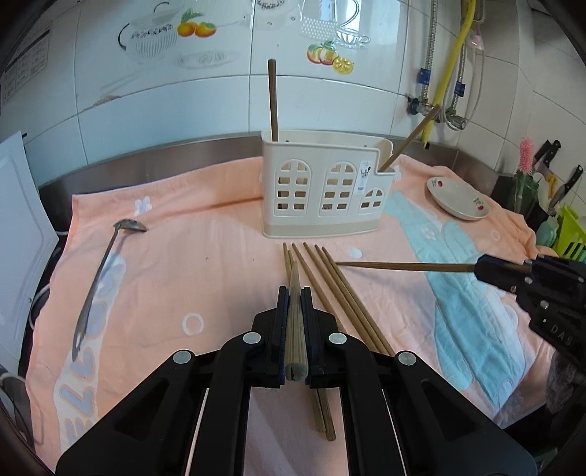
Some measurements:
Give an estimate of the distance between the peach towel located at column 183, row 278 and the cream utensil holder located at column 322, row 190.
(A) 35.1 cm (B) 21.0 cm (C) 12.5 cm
(B)

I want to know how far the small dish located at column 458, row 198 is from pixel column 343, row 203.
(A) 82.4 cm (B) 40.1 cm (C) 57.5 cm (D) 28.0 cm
(B)

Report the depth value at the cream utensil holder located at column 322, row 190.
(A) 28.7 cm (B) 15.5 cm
(A)

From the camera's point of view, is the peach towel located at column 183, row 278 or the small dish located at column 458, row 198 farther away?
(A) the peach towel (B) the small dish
(B)

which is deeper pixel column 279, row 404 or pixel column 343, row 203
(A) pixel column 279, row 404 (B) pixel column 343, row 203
(B)

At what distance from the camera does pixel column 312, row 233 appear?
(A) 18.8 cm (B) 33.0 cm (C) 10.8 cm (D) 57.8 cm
(B)

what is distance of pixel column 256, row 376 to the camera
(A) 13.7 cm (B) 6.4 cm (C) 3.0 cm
(B)

